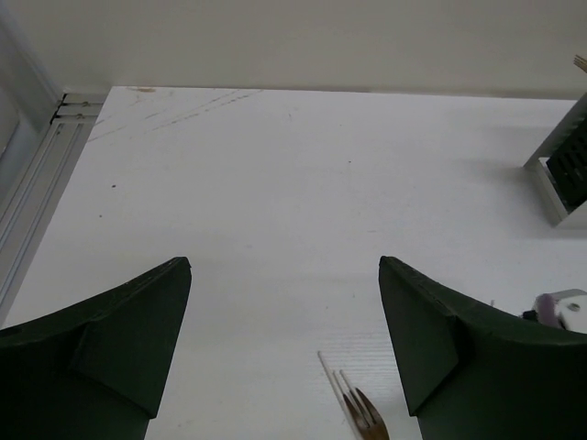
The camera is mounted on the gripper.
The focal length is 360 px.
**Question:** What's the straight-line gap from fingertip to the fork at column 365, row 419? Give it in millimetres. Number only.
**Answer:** 251

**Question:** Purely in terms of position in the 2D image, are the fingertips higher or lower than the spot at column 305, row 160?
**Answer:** lower

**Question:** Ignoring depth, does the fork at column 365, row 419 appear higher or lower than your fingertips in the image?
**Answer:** lower

